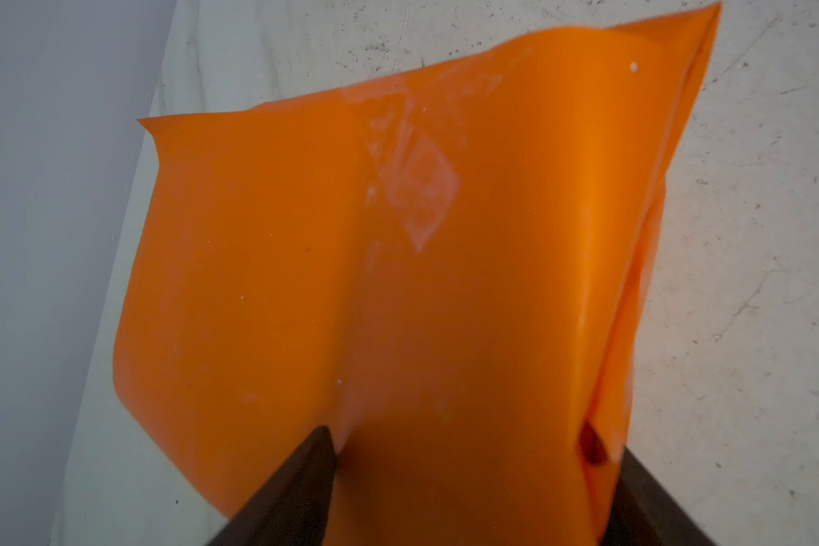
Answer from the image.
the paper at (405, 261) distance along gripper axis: 1.3 cm
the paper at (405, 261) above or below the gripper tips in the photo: above
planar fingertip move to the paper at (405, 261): 1.3 cm left, 4.6 cm up
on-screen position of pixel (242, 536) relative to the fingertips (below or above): below
